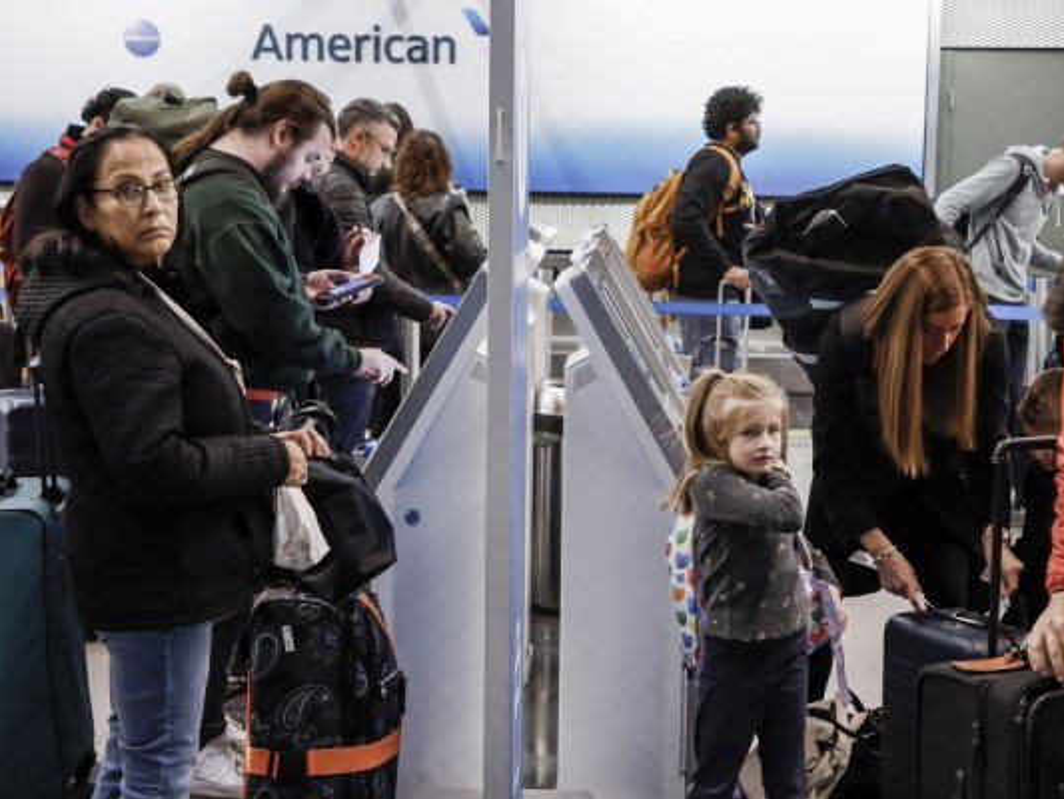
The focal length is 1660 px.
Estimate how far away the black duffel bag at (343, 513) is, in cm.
284.4
